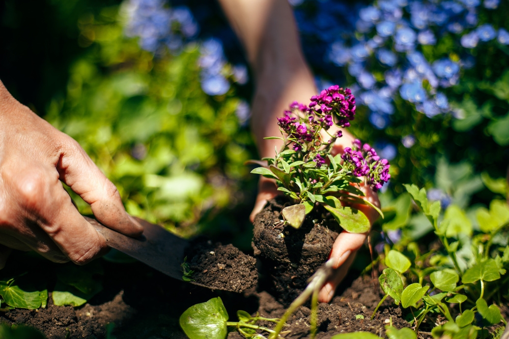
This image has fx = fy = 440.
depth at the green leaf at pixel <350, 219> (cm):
33.9
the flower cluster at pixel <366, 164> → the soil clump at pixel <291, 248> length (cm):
8.8
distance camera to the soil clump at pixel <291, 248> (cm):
35.0
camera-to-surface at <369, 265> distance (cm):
40.6
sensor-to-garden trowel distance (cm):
37.5
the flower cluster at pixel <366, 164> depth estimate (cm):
34.1
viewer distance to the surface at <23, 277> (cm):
37.6
